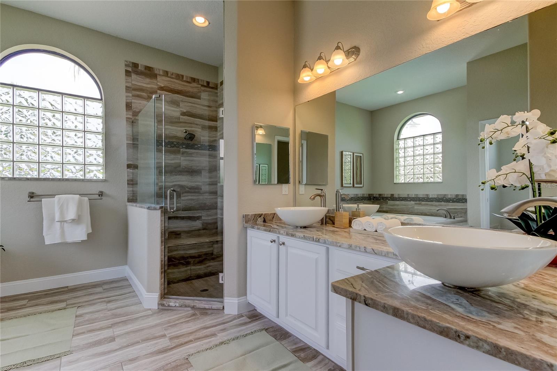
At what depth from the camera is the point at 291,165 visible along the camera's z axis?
2682 mm

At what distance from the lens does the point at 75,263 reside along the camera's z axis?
10.2ft

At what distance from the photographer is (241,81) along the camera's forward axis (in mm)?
2373

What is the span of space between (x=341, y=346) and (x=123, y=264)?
3055mm

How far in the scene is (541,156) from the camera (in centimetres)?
99

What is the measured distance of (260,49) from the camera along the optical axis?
250 cm

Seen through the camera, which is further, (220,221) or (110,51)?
(110,51)

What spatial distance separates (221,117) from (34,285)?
2778 millimetres

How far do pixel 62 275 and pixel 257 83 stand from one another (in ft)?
10.2

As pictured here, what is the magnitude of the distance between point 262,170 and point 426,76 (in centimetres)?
149

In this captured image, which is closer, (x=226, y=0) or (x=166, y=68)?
(x=226, y=0)

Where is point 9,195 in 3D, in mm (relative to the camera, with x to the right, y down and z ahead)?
(-2869, 106, 2771)

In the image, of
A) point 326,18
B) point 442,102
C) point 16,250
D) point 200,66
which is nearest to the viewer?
point 442,102

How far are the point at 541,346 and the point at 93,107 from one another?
415 centimetres

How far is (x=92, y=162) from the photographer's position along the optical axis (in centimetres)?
322

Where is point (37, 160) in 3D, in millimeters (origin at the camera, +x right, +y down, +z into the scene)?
(-2718, -284, 2928)

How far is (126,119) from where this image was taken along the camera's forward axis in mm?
3412

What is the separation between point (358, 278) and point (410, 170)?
121 centimetres

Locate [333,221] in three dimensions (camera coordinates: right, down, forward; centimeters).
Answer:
(48, 31, 227)

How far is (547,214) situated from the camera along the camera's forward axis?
1057 mm

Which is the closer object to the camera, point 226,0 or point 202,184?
point 226,0

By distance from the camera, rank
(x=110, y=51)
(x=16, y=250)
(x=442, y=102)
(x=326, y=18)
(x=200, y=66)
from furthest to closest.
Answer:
(x=200, y=66) > (x=110, y=51) > (x=16, y=250) > (x=326, y=18) > (x=442, y=102)

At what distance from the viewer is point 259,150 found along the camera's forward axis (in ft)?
8.10
